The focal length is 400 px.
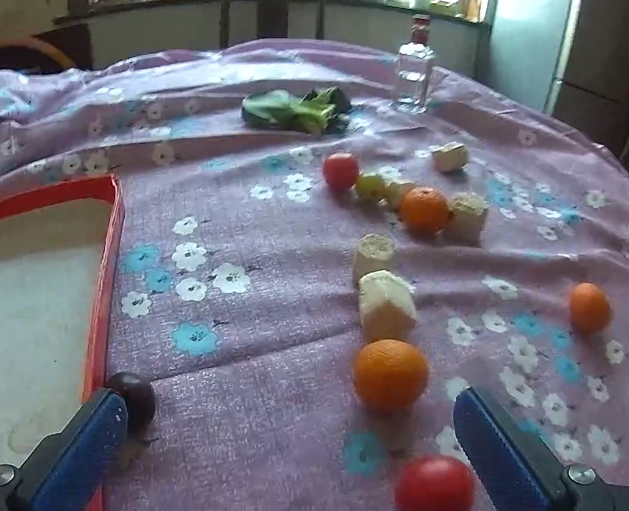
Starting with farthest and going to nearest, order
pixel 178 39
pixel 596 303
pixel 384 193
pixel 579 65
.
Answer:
pixel 178 39 > pixel 579 65 > pixel 384 193 > pixel 596 303

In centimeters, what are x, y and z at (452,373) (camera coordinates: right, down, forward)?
(7.6, 6.3, 20.4)

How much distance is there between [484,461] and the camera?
0.290 feet

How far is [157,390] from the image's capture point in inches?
6.87

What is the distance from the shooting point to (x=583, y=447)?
0.552 feet

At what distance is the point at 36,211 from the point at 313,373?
0.264 meters

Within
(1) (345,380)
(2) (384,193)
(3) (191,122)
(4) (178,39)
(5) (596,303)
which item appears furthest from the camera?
(4) (178,39)

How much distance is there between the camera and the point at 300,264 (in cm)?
25.9

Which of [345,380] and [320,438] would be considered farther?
[345,380]

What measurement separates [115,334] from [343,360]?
124 millimetres

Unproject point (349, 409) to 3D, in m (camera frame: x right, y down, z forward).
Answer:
(0.017, 0.073, 0.182)

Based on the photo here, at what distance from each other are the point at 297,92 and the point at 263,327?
0.406 meters

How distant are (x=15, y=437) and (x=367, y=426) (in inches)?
6.87

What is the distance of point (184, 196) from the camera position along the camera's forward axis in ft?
1.023

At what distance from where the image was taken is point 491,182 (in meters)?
0.395

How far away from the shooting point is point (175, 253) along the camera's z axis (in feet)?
0.834

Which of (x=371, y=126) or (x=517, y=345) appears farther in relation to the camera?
(x=371, y=126)

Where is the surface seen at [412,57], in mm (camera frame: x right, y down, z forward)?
(135, -270, 489)

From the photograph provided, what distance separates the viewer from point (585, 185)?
14.92 inches

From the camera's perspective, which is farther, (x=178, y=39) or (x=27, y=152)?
(x=178, y=39)

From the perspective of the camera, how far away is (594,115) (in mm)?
1247

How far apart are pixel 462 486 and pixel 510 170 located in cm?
39.3

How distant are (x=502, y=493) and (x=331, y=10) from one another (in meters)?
1.687
